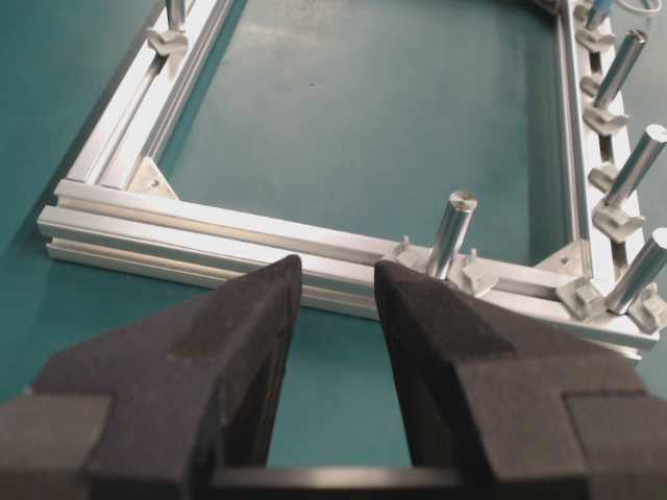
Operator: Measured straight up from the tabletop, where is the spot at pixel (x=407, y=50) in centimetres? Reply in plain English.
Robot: It's 0.0 cm up.
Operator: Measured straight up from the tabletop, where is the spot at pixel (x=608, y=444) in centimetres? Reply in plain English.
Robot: Its height is 23.8 cm.
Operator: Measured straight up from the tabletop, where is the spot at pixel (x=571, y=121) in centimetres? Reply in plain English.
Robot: It's 1.7 cm up.
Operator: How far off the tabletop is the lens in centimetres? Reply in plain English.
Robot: The camera is at 29.0 cm.
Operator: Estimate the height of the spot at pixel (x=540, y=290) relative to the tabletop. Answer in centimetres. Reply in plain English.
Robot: Its height is 2.1 cm.
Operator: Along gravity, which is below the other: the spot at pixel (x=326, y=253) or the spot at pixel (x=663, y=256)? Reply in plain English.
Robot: The spot at pixel (x=326, y=253) is lower.
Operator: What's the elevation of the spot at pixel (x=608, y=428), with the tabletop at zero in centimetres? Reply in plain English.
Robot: It's 23.7 cm up.
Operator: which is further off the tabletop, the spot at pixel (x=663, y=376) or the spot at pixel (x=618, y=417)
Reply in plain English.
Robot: It's the spot at pixel (x=618, y=417).
